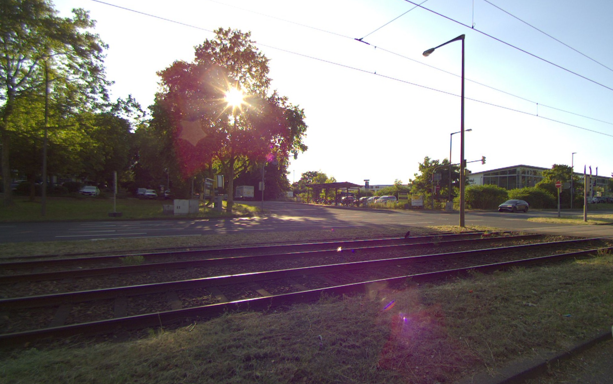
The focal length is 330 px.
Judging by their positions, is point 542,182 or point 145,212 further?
point 542,182

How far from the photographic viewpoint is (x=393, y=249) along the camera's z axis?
32.0 feet

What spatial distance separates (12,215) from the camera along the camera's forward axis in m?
21.1

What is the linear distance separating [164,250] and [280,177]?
68.9 metres

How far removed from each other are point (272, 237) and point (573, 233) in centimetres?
1268

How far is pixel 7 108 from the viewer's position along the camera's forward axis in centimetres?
2343

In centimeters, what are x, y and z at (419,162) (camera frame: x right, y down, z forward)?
(1685, -430, 4897)

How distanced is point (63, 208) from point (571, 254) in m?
30.1

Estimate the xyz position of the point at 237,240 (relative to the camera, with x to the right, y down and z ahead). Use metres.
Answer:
(-2.19, 1.47, 10.49)

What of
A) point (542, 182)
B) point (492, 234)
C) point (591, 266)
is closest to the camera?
point (591, 266)

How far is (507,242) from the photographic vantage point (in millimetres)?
11523

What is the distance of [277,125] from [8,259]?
105 ft

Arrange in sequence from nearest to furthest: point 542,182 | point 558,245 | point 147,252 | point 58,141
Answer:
point 147,252, point 558,245, point 58,141, point 542,182

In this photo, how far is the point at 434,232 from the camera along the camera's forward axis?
13.6 m

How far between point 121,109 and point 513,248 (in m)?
29.3

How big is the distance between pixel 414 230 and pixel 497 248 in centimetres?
448

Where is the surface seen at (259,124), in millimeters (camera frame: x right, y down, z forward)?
(-5188, -7176, 36427)

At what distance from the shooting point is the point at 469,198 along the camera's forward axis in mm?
49744

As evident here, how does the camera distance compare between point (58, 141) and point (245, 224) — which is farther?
point (58, 141)

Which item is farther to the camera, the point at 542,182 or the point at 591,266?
the point at 542,182

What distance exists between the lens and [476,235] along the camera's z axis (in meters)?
14.1

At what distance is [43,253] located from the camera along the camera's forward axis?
795cm

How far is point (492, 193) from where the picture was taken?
168 ft
